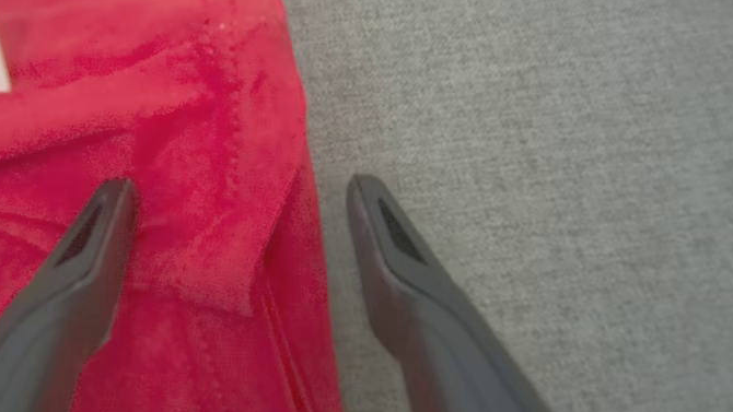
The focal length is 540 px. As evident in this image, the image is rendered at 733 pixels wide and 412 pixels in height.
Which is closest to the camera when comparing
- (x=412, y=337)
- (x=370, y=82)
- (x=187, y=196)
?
(x=412, y=337)

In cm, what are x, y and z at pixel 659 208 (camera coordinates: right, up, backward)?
(5.6, 0.0, -11.6)

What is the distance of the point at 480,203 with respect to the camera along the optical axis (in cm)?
11.4

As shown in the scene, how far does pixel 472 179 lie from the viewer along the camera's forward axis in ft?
0.378

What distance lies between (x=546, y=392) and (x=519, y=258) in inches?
0.94

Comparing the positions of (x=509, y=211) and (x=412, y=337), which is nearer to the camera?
(x=412, y=337)

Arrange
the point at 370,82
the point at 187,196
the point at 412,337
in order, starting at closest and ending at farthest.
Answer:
the point at 412,337
the point at 187,196
the point at 370,82

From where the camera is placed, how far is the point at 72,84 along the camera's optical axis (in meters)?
0.105

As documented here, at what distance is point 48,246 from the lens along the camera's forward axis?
9.8 centimetres

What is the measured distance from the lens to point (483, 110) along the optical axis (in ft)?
0.398

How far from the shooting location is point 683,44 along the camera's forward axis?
0.432 ft

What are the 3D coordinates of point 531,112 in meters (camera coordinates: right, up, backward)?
(0.034, 0.020, -0.122)

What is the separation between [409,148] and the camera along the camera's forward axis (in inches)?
4.60

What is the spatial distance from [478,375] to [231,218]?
0.166 feet

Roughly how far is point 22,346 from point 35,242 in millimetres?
40

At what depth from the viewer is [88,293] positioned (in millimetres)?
78

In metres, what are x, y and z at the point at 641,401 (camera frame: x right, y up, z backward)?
(0.046, -0.033, -0.102)

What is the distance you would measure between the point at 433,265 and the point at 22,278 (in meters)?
0.077

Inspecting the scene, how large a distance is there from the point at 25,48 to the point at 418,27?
0.090 m

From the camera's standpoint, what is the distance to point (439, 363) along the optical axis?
0.075 metres

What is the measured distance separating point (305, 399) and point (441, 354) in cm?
3.0

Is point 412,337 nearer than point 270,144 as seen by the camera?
Yes

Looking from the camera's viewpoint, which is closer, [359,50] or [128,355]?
[128,355]
